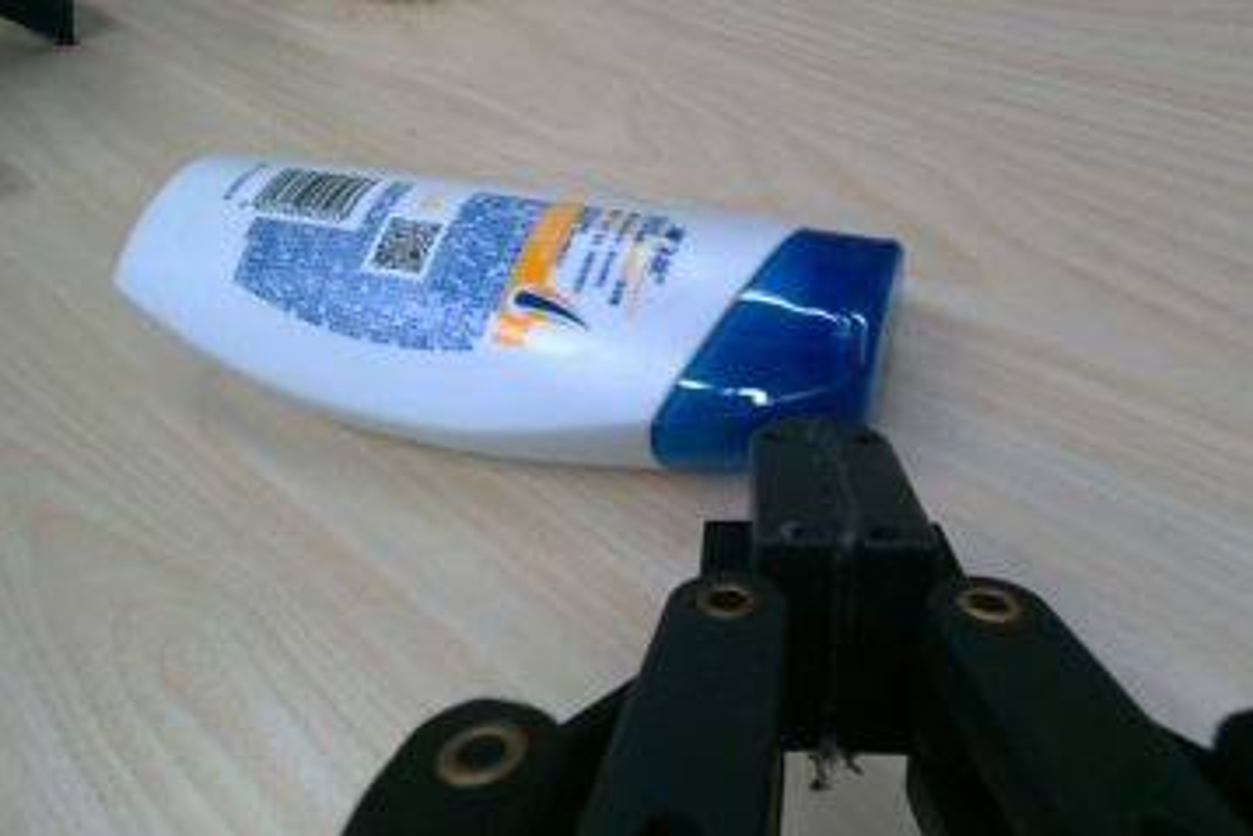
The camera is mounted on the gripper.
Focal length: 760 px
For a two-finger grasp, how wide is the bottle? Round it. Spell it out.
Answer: five centimetres
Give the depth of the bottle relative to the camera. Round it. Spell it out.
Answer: fifteen centimetres
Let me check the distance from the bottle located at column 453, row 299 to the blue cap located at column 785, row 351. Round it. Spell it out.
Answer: seven centimetres
